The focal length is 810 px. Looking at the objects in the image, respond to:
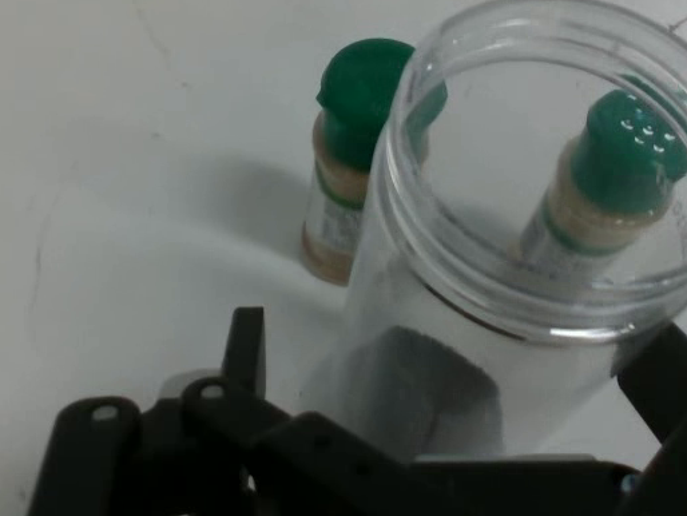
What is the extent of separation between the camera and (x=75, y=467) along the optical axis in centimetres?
11.5

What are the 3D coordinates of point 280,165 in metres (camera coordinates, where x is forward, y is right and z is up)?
(0.345, -0.027, 0.040)

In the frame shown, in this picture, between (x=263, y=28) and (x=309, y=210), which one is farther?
(x=263, y=28)

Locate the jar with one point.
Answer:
(556,161)

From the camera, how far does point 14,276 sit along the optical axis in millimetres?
308

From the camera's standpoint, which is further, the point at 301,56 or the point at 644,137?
the point at 301,56

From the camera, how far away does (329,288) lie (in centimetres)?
32.0

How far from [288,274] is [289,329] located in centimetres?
2.4

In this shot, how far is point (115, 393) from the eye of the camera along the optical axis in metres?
0.290

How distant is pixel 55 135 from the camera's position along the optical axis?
13.37 inches

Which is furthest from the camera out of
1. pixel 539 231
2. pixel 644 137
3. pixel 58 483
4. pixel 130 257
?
pixel 130 257

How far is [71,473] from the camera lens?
0.114 meters

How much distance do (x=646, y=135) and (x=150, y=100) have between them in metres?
0.212

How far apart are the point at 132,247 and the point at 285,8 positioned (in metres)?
0.146

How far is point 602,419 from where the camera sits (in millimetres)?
306

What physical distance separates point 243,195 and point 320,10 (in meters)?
0.113

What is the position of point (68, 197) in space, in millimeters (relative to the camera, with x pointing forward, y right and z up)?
(326, -112, 25)

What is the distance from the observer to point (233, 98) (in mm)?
359
